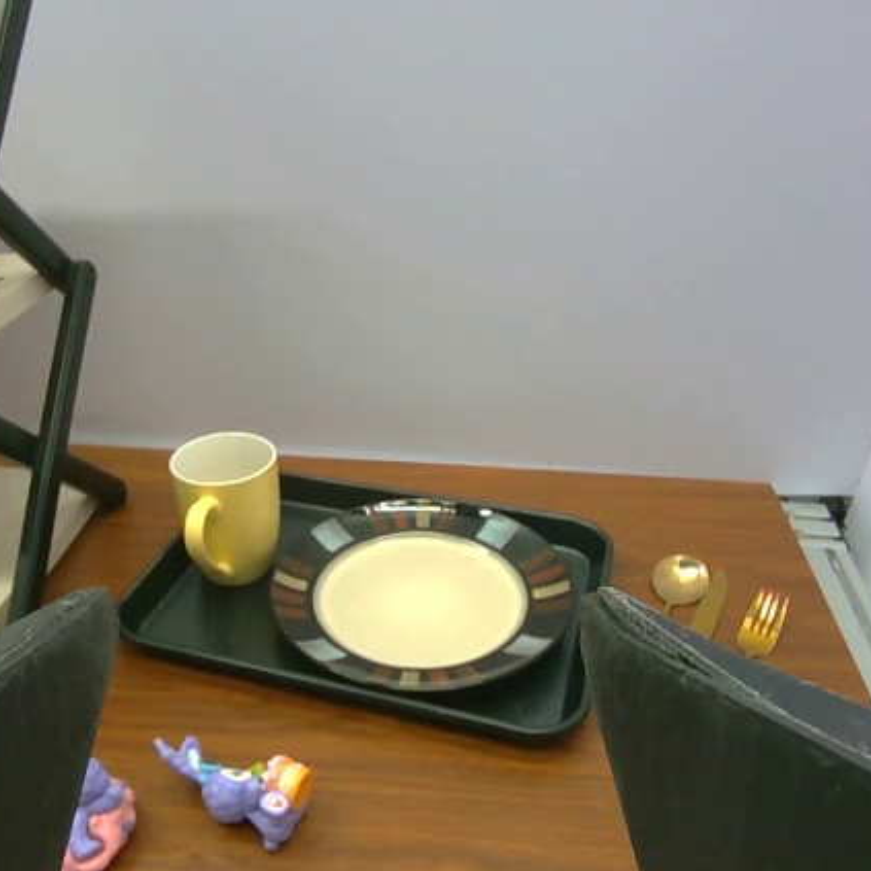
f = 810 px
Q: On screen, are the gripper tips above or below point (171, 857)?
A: Above
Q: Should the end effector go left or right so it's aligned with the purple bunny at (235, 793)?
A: Left
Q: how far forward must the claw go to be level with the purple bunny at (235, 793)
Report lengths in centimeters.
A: 8.1 centimeters
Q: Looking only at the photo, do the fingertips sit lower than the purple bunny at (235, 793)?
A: No
